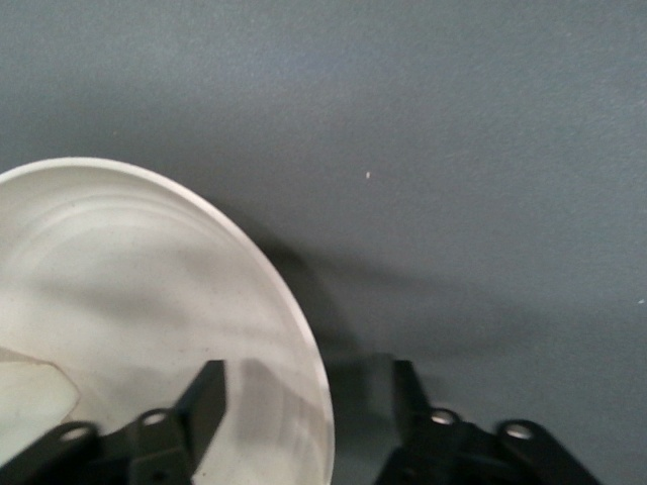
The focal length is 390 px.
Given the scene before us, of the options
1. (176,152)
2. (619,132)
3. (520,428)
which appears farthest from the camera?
(176,152)

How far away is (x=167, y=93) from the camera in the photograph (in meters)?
0.163

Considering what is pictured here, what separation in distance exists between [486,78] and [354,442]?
0.155 m

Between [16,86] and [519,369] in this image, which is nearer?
[519,369]

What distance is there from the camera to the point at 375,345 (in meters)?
0.161

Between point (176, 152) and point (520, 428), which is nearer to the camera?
point (520, 428)

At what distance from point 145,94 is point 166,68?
15 mm

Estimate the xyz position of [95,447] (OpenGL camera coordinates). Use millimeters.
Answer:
(-62, -54, -103)

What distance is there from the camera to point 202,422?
0.429 feet

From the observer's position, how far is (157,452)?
91 millimetres

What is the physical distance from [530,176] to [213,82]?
0.128m

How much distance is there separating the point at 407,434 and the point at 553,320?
2.92 inches

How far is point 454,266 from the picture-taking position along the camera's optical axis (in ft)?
0.494

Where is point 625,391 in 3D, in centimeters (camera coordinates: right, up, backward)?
(11.2, -5.5, -14.5)

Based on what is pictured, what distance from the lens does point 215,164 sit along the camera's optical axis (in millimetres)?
163

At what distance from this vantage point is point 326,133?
15.3 cm

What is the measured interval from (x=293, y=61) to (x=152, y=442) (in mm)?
137

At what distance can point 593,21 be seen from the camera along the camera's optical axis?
0.131m

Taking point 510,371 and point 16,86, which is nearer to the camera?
point 510,371

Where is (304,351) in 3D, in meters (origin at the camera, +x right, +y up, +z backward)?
(-0.008, -0.041, -0.150)

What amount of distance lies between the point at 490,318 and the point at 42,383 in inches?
7.97

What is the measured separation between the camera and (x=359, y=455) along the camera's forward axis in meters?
0.169

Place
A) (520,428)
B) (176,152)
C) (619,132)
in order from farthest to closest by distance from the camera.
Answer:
(176,152) → (619,132) → (520,428)
